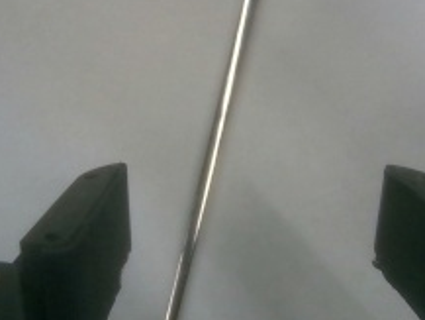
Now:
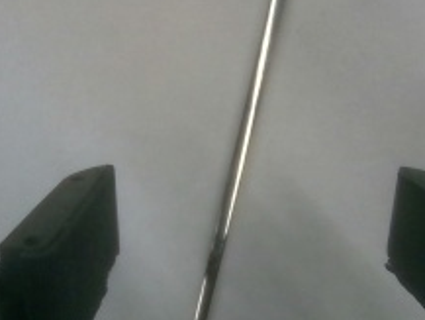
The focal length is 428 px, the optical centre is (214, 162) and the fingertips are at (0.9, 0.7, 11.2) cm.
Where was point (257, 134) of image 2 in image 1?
[227, 139]
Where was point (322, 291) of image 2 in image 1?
[284, 299]
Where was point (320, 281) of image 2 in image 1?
[282, 289]
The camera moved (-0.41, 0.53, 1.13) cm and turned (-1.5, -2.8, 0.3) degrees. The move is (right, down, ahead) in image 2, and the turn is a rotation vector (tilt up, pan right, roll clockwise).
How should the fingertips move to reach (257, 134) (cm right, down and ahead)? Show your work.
Same point in image 1: (227, 139)
Lens distortion: small
Corrected for the turn = (227, 139) rotated by (1.5, 2.8, -0.3) degrees = (248, 128)
Disparity in x = 248 - 257 = -9 px, too small to triangulate
Estimated depth ≈ 14.2 cm
Right of the camera = (x - centre x) · depth / focal length = (257 - 214) · 14.2 / 428 = 1.4 cm
Down from the camera = (y - centre y) · depth / focal length = (134 - 162) · 14.2 / 428 = -0.9 cm
From the fingertips = (right, down, depth) - fingertips = (1.4, -0.9, 14.2) - (0.9, 0.7, 11.2) = (0.5, -1.6, 3.0) cm
Between the fingers? no
